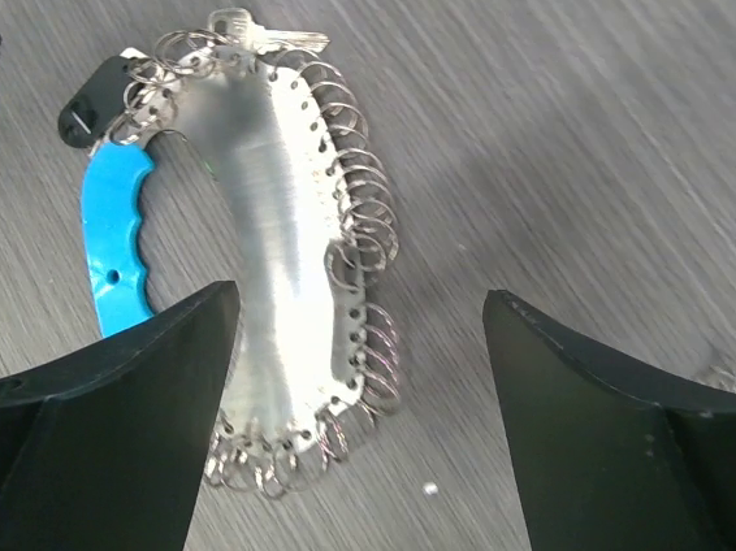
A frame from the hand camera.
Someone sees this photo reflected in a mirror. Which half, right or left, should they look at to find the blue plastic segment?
right
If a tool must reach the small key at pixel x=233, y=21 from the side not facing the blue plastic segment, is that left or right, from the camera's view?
right
